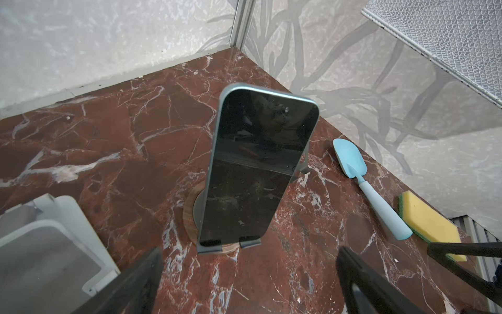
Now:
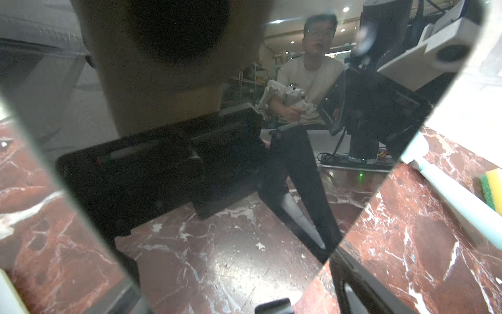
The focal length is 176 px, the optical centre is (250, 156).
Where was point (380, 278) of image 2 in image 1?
[319, 245]
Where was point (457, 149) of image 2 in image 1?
[388, 175]
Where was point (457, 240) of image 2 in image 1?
[374, 232]
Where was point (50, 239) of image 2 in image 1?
[102, 186]
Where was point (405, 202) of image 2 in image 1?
[345, 203]
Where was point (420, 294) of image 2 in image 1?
hidden
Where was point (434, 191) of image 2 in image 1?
[365, 200]
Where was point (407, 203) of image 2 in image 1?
[346, 204]
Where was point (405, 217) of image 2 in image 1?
[342, 212]
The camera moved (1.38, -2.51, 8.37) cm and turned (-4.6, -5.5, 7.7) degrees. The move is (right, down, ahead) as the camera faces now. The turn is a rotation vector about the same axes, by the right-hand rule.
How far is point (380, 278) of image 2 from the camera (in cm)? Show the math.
Match in image 1: (319, 245)
Lens distortion: small, but non-square pixels can throw off triangulation
Estimated depth ≈ 17.2 cm
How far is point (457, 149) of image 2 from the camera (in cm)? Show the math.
Match in image 1: (388, 175)
Lens distortion: small
Without the rotation = (388, 175) rotated by (4.6, 5.5, -7.7) degrees = (418, 140)
Shift in x = 418 − 457 = -39 px
Pixels from centre = 418 − 250 = 168 px
Depth = (focal length × move right − pixels from centre × move ahead) ÷ shift = (176 × 1.38 − 168 × 8.37) ÷ (-39) = (242.88 − 1406.16) ÷ (-39) = -1163.28 ÷ (-39) = 29.8 cm
